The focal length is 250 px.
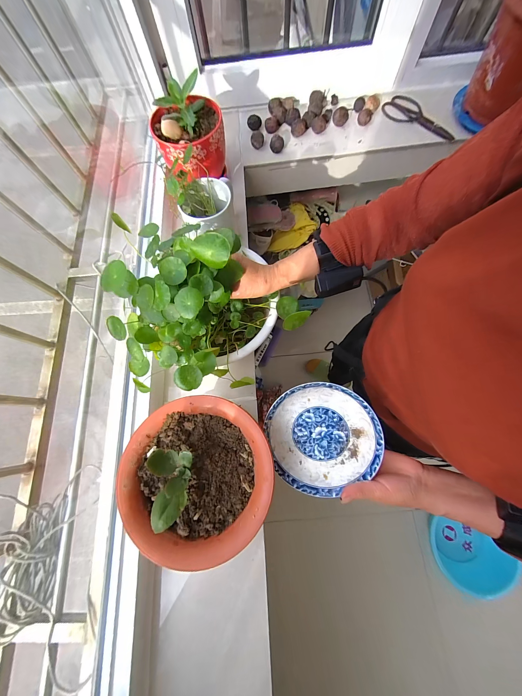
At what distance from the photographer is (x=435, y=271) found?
0.239 m

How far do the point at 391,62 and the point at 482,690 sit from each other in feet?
7.675

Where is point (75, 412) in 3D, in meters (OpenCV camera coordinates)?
(-0.430, 0.149, 0.568)

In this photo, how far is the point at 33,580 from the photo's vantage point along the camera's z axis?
0.446m

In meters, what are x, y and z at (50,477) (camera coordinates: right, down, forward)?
(-0.432, 0.267, 0.503)

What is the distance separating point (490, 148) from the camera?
0.703 feet

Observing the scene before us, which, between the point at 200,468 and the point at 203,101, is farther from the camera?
the point at 203,101

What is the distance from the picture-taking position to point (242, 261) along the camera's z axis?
36.5cm

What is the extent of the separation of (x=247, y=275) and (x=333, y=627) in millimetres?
1731

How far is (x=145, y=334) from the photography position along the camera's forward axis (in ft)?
1.189

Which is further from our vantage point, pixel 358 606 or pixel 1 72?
pixel 358 606

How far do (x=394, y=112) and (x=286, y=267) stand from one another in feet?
2.038

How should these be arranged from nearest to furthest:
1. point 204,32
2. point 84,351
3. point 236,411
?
point 236,411, point 84,351, point 204,32

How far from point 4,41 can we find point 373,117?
2.836 ft

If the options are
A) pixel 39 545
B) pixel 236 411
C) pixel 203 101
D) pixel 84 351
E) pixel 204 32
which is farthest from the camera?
pixel 204 32

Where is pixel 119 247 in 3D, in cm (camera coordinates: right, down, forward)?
(-37.3, -26.4, 64.5)

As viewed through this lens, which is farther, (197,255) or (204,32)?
(204,32)

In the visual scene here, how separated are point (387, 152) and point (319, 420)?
2.272ft

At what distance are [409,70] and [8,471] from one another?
49.66 inches

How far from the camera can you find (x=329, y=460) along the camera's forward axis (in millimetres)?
344

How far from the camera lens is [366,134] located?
621 millimetres

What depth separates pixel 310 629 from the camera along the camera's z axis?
118.9 cm

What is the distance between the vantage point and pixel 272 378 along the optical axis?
4.270 feet
